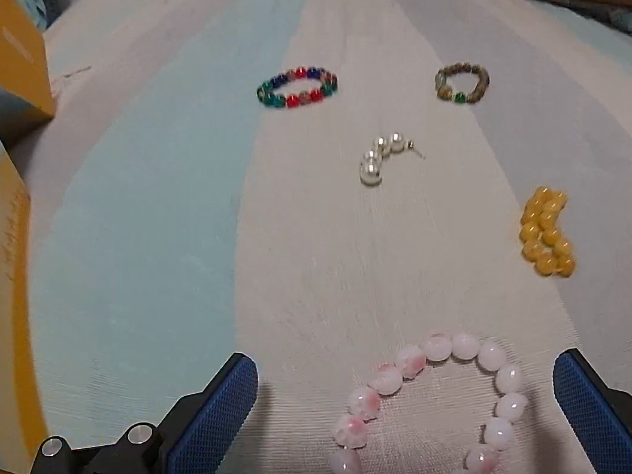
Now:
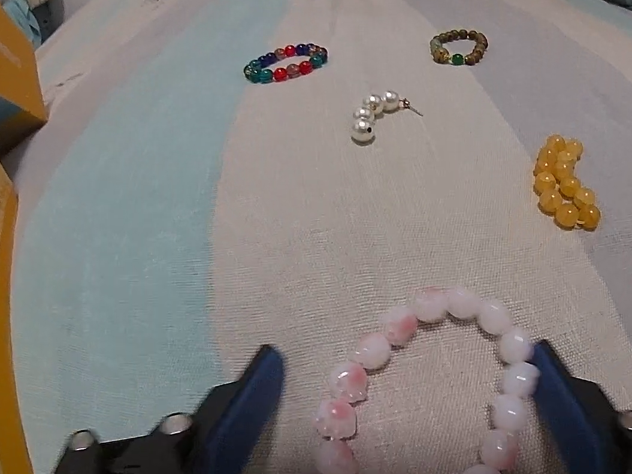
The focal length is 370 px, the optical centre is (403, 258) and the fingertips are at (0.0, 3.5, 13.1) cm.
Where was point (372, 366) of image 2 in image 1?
[386, 393]
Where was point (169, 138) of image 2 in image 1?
[186, 158]
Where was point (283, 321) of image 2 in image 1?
[303, 348]
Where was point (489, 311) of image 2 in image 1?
[487, 352]
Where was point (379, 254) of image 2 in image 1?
[386, 293]
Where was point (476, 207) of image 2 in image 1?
[469, 253]
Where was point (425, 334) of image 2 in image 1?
[432, 369]
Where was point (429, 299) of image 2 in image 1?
[437, 343]
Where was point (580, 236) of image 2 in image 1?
[556, 282]
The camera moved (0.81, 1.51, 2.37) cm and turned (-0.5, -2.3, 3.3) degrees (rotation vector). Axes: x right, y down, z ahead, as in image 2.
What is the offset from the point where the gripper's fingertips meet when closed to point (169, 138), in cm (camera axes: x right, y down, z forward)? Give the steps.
Same point in image 1: (186, 158)
Lens distortion: too large to triangulate
Depth ≈ 18.4 cm
Right of the camera ≈ -14.3 cm
Down from the camera ≈ -7.3 cm
Offset = (right, down, depth) - fingertips = (-14.3, -7.3, 18.4) - (0.0, 3.5, 13.1) = (-14.3, -10.8, 5.3) cm
Would the fingertips close on that exact spot? no
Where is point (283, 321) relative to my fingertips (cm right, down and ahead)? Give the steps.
Same point in image 1: (303, 348)
Lens distortion: small
With the camera's turn undone = (303, 348) rotated by (0.5, 2.3, -3.3) degrees = (324, 349)
Parallax in x = 324 - 283 = 41 px
Pixels from centre = 324 - 403 = -79 px
Depth = (focal length × move right - pixels from centre × move ahead) / parallax = (370 × 0.81 - (-79) × 2.37) / 41 = (299.7 - (-187.23)) / 41 = 486.93 / 41 = 11.9 cm
Right of the camera ≈ -4.1 cm
Down from the camera ≈ 2.1 cm
Offset = (right, down, depth) - fingertips = (-4.1, 2.1, 11.9) - (0.0, 3.5, 13.1) = (-4.1, -1.4, -1.2) cm
Would the fingertips close on that exact spot? maybe
